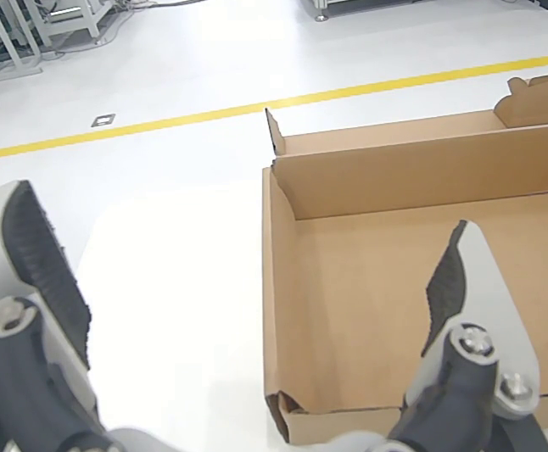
**depth of point <253, 60>
Give it in m.**
2.56 meters

**Is point <170, 166> at less than 3 meters from the camera?**
yes

**Range to point <282, 430>? Give it in m.**
0.25 meters

**distance camera point <143, 59>
Give it in m.**
2.87 meters

**Which object, point <325, 248> or point <491, 354>, has more distance to the camera?**
point <325, 248>

**Distance, point <253, 60> to point <143, 59>? Give it in m.**
0.90 meters

